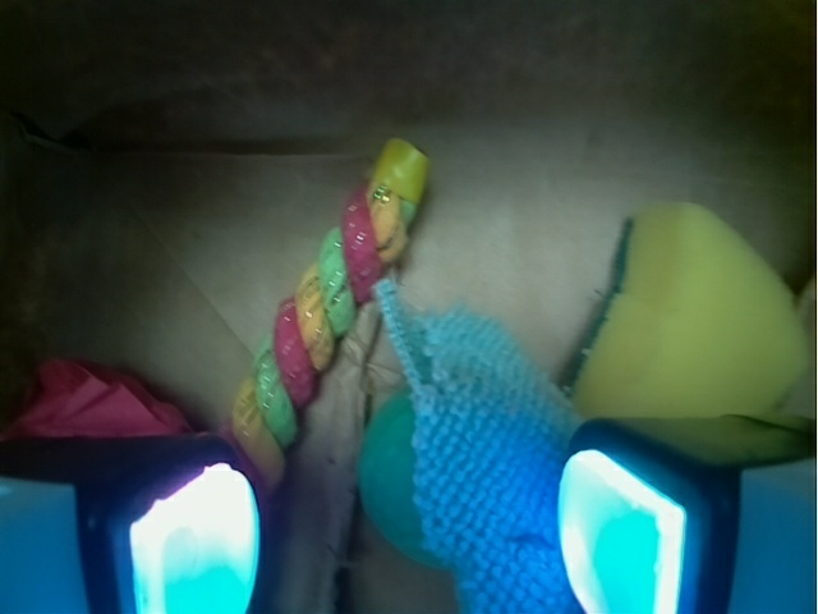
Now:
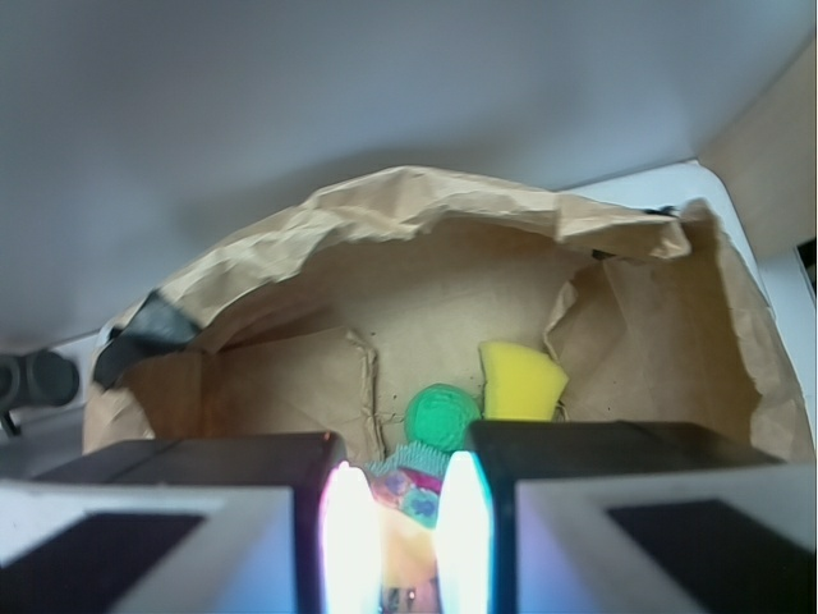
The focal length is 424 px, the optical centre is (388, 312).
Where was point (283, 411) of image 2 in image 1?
[185, 303]
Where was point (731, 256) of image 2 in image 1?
out of view
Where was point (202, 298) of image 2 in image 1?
out of view
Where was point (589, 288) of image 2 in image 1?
out of view
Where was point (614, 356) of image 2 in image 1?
out of view
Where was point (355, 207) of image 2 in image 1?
out of view
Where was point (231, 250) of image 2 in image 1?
out of view
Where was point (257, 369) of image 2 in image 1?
[158, 204]
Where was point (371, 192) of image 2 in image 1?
out of view
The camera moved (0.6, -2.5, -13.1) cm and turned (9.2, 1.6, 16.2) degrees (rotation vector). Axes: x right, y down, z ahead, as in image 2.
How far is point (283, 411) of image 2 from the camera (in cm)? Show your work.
Match in image 1: (185, 303)
Lens distortion: small
Without the rotation = (185, 303) rotated by (-9.2, -1.6, -16.2) degrees = (182, 432)
Parallax in x = 182 - 283 = -101 px
Pixels from centre = 182 - 388 = -206 px
Depth = (focal length * move right - pixels from centre * move ahead) / parallax = (424 * 0.6 - (-206) * (-13.1)) / (-101) = (254.4 - 2698.6) / (-101) = -2444.2 / (-101) = 24.2 cm
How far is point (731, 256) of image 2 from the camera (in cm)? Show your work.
Match in image 1: out of view, so can't triangulate
Depth by eye ≈ 11.8 cm
